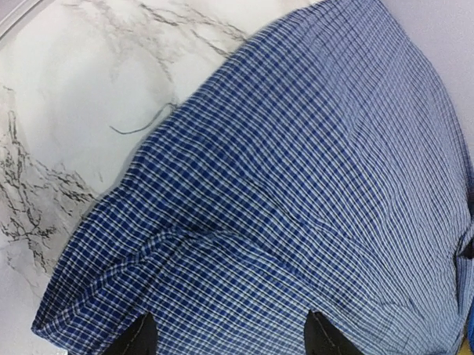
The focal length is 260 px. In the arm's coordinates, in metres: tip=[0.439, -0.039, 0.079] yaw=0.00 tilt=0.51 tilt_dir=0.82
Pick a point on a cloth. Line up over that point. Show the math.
Cloth: at (305, 185)
Spot straight below the gripper: (191, 272)
Offset right in the image ≈ 0.088 m
Offset up in the image ≈ 0.050 m
Image right, in the arm's axes = (cos(yaw), sin(yaw)) = (cos(0.00), sin(0.00)) = (1.000, 0.000)
Image up, in the arm's axes = (-sin(yaw), cos(yaw)) = (0.000, 1.000)
Move = offset right × image right + offset up × image up = 0.088 × (1.000, 0.000) + 0.050 × (0.000, 1.000) = (0.088, 0.050) m
Goal = tip + move = (0.439, -0.039) + (0.088, 0.050) = (0.527, 0.011) m
Distance to move = √(0.088² + 0.050²) = 0.101 m
Lined up before the move (within 0.02 m)? 0.101 ≥ 0.02, so no
